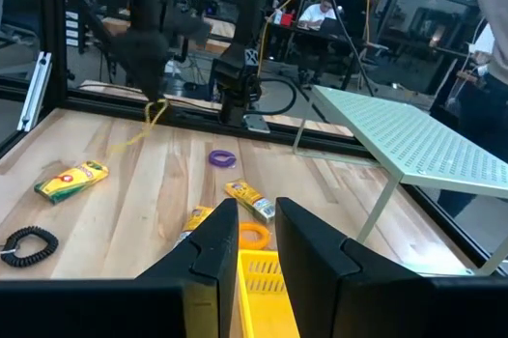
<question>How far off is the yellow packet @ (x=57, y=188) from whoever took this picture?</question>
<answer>39.8 cm or so.</answer>
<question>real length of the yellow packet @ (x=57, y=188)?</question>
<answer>9.5 cm.</answer>
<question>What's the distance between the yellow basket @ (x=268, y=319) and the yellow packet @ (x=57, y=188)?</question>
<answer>About 30.0 cm apart.</answer>
